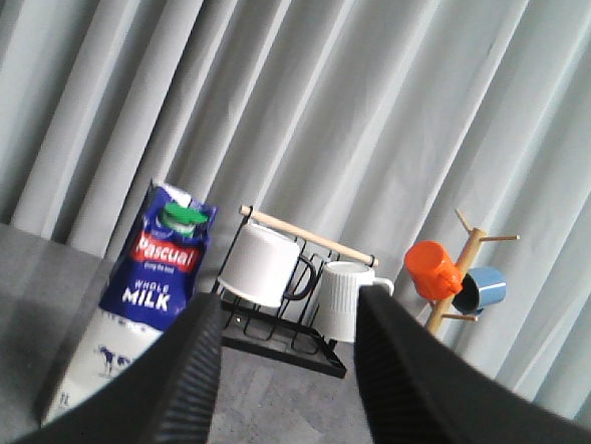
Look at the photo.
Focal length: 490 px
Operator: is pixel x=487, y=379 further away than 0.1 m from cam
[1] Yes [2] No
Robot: 2
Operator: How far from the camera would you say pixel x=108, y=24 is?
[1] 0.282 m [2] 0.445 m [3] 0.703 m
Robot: 3
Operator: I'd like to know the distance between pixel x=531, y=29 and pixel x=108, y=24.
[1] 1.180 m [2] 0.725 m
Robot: 2
